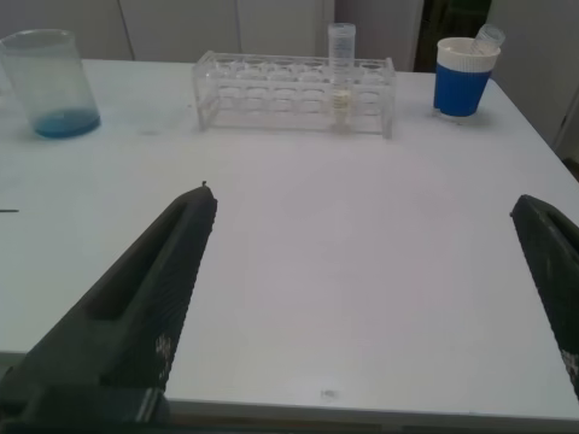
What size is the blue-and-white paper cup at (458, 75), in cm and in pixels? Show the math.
True size ≈ 10.0 cm
Endpoints: (444, 114), (472, 38)
Apparent size = √((472 - 444)² + (114 - 38)²) = 81 px
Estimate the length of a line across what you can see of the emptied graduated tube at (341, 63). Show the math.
True size ≈ 12.0 cm
Endpoints: (341, 23), (341, 129)
Apparent size = 129 - 23 = 106 px
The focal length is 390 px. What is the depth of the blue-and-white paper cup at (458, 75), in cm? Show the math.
Distance from the camera = focal length · true size / apparent size = 390 · 10.0 / 81 = 48.1 cm
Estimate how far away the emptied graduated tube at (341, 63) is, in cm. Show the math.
Distance from the camera = focal length · true size / apparent size = 390 · 12.0 / 106 = 44.2 cm
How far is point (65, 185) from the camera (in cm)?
39.0
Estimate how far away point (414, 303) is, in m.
0.289
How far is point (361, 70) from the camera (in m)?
0.475
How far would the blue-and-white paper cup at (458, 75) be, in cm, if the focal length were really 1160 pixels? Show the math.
Distance from the camera = focal length · true size / apparent size = 1160 · 10.0 / 81 = 143.2 cm
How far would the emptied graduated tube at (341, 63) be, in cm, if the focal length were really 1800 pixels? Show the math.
Distance from the camera = focal length · true size / apparent size = 1800 · 12.0 / 106 = 203.8 cm
